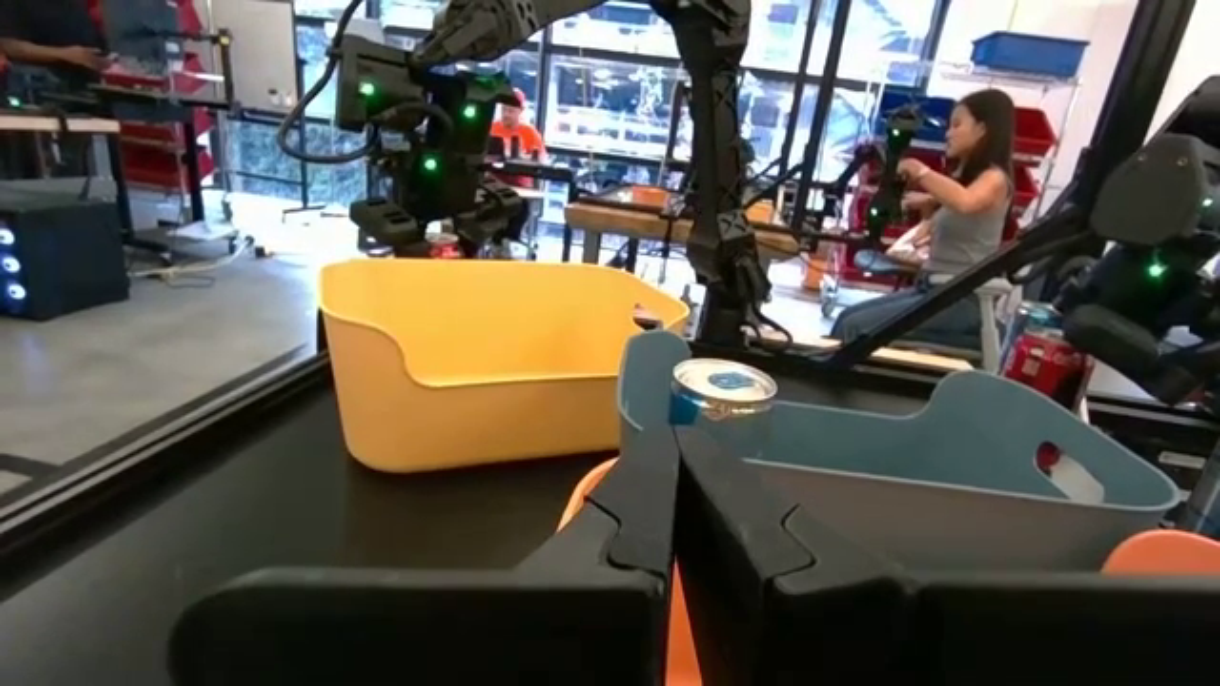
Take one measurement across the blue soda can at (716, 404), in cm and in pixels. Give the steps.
Actual span ≈ 4.8 cm
Edge pixels: (672, 396), (769, 415)
Apparent span = √((769 - 672)² + (415 - 396)²) = 99 px
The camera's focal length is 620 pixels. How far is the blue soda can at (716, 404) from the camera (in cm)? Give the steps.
Distance from the camera = focal length × actual span / apparent span = 620 × 4.8 / 99 = 30.1 cm
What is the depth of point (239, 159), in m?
4.458
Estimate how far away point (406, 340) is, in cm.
54.4
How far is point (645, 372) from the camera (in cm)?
40.5
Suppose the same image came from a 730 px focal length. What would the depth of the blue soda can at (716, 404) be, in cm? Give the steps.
Distance from the camera = focal length × actual span / apparent span = 730 × 4.8 / 99 = 35.4 cm
